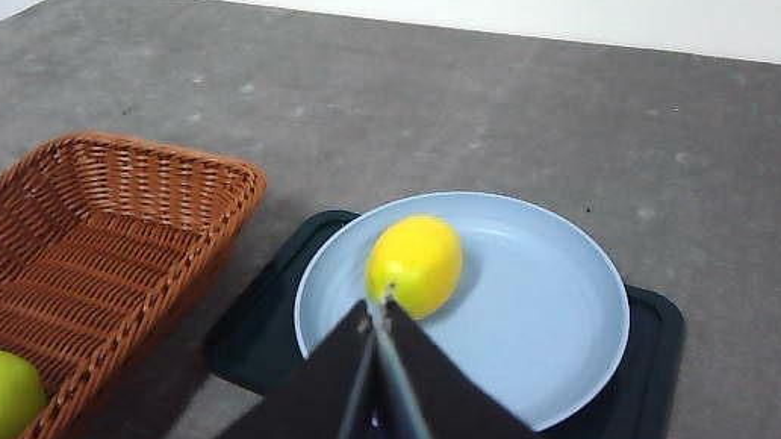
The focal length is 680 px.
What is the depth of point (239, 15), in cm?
87.8
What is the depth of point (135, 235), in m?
0.517
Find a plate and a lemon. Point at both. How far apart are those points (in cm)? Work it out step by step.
Plate: pixel (533, 324), depth ≈ 42.0 cm
Lemon: pixel (415, 259), depth ≈ 40.7 cm
Difference in the image plane ≈ 8.4 cm
Depth difference = 42.0 - 40.7 = 1.3 cm
Straight-line distance = √(difference in the image plane² + depth difference²) = √(8.4² + 1.3²) = 8.5 cm
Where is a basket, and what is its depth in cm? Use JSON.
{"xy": [82, 252], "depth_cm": 50.7}
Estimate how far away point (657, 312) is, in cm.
42.4
